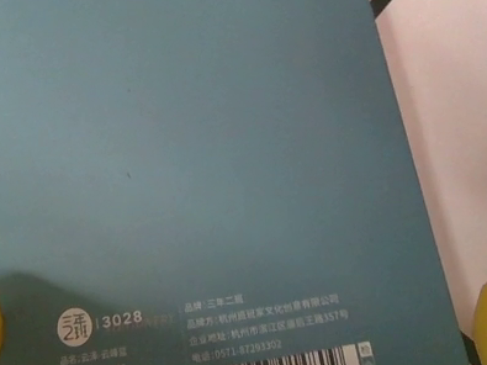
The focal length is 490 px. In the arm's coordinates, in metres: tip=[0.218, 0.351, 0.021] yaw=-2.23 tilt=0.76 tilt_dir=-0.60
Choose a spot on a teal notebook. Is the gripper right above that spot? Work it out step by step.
Teal notebook: at (189, 139)
Spot straight below the gripper: (237, 310)
Offset right in the image ~ -0.010 m
Offset up in the image ~ 0.035 m
Image right, in the arm's axes = (cos(yaw), sin(yaw)) = (cos(-2.23), sin(-2.23)) = (-0.612, -0.790)
Image up, in the arm's axes = (-sin(yaw), cos(yaw)) = (0.790, -0.612)
Move = offset right * image right + offset up * image up = -0.010 * (-0.612, -0.790) + 0.035 * (0.790, -0.612) = (0.034, -0.014) m
New position = tip + move = (0.218, 0.351) + (0.034, -0.014) = (0.252, 0.337) m
Length of the move = sqrt(0.034**2 + (-0.014)**2) = 0.037 m
Lined up (within 0.02 m)? 0.037 >= 0.02, so no
